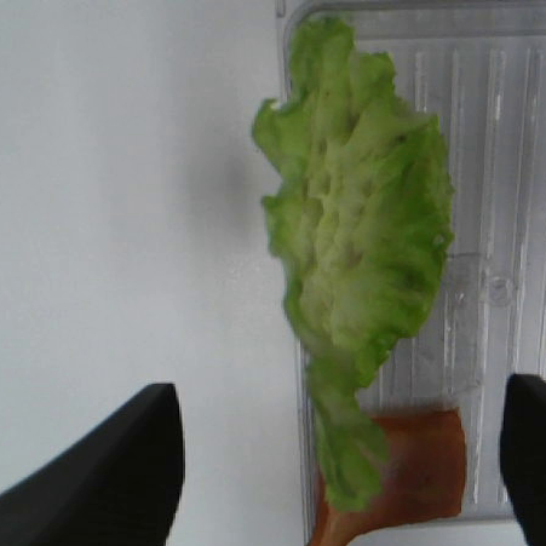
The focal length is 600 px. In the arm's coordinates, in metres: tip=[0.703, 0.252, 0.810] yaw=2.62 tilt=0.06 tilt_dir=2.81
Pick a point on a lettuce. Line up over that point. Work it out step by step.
Lettuce: pixel (357, 217)
Spot straight below the gripper: (319, 276)
Gap right in the image ≈ 0.009 m
Gap up in the image ≈ 0.027 m
Image right, in the arm's axes = (cos(yaw), sin(yaw)) = (cos(2.62), sin(2.62)) = (-0.867, 0.498)
Image up, in the arm's axes = (-sin(yaw), cos(yaw)) = (-0.498, -0.867)
Move = gap right · image right + gap up · image up = 0.009 · (-0.867, 0.498) + 0.027 · (-0.498, -0.867) = (-0.021, -0.019) m
Target = tip + move = (0.703, 0.252) + (-0.021, -0.019) = (0.682, 0.233) m
Distance to move = √((-0.021)² + (-0.019)²) = 0.028 m
Already lined up (within 0.02 m)? 0.028 ≥ 0.02, so no
